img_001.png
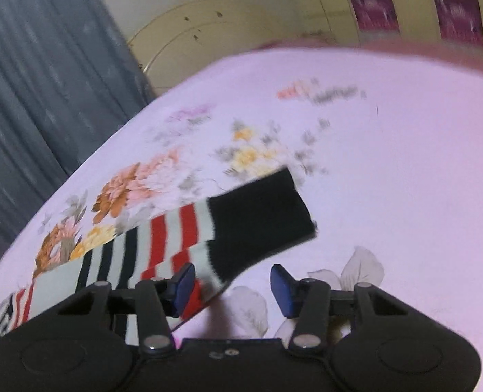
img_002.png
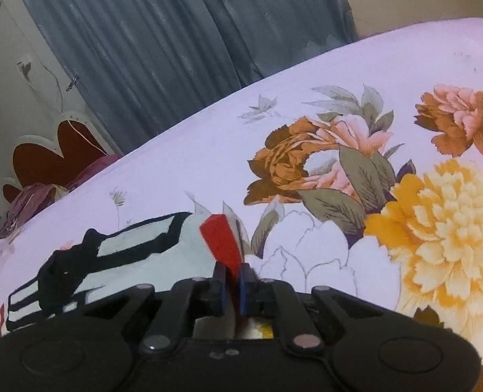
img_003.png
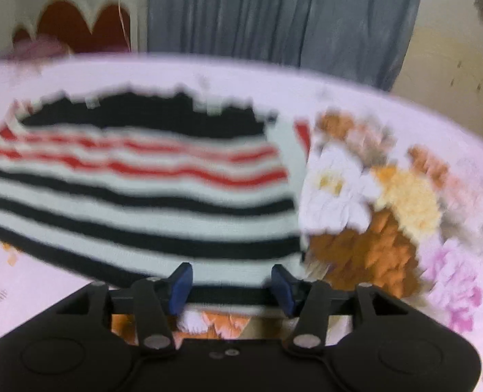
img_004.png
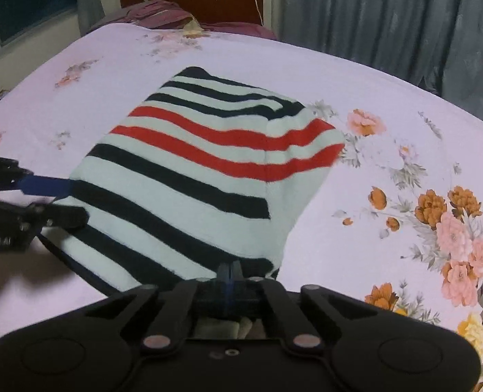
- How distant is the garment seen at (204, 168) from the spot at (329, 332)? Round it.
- 16 cm
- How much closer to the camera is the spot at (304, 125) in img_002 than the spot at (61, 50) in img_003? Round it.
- 91 cm
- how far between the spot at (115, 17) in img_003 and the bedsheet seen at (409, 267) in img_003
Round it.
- 193 cm
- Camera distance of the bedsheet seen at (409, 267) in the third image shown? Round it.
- 20 cm
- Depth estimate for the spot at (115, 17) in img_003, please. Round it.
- 124 cm
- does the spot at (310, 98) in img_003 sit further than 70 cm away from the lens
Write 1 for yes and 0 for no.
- 0
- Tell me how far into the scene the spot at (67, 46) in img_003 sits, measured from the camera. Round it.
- 120 cm
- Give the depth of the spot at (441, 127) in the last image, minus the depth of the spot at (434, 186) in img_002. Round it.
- 17 cm
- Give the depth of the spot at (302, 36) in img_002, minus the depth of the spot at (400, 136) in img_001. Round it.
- 91 cm
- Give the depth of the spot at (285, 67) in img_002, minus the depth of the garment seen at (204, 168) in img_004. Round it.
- 101 cm
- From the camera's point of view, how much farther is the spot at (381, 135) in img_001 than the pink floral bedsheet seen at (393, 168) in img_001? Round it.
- 3 cm
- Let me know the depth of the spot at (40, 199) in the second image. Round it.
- 128 cm
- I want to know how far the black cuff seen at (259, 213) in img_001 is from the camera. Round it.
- 20 cm
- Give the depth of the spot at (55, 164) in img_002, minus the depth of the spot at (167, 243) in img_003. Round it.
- 134 cm
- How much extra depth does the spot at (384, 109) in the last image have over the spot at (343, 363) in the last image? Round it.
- 28 cm
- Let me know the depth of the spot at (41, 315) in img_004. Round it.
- 15 cm
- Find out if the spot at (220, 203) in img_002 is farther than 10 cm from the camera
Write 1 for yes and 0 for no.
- 1
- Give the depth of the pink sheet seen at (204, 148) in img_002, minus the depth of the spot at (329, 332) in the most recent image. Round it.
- 24 cm
